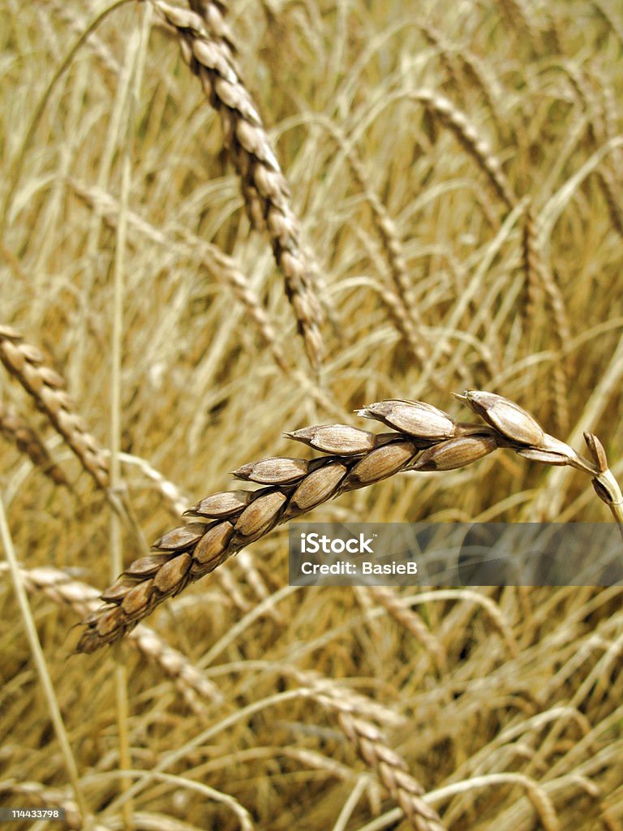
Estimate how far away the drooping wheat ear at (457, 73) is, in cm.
65.0
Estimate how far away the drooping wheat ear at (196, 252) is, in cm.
50.6
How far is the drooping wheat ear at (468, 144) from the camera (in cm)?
52.8
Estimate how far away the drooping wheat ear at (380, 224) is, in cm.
52.3
